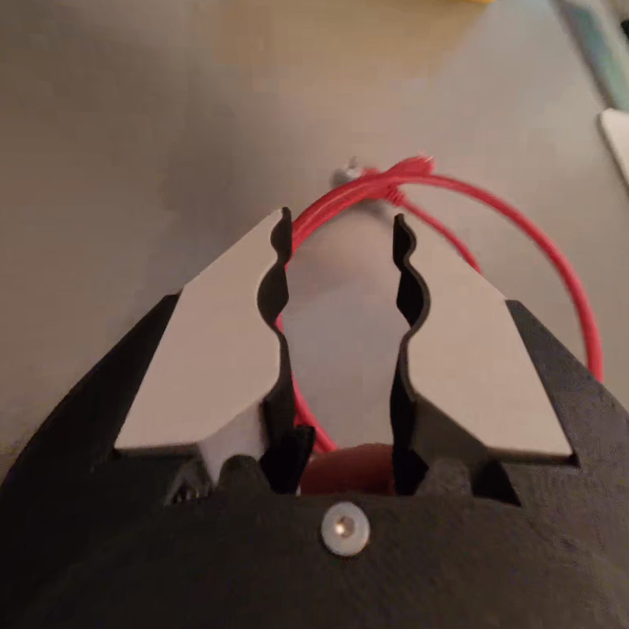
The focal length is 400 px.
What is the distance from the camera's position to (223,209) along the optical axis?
191 millimetres

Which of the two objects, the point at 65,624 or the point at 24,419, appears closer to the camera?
the point at 65,624

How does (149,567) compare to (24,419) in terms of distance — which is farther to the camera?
(24,419)

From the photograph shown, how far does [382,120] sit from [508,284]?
0.469 feet

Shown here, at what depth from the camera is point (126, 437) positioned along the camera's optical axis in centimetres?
7.0

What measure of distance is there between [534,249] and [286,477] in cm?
23.9

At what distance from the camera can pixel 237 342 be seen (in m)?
0.084

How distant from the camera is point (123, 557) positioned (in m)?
0.054

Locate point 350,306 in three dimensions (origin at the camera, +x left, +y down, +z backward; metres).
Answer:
(-0.020, -0.007, -0.210)

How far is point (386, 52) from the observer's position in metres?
0.269

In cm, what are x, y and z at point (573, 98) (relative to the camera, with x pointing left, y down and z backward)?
(-28.7, -24.1, -38.8)

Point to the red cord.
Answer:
(552, 258)

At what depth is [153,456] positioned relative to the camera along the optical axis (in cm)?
6.7

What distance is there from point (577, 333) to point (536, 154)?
0.529 ft

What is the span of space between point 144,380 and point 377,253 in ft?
0.557

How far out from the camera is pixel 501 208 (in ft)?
0.724

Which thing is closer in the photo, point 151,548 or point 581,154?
point 151,548

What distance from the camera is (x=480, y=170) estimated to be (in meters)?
0.286
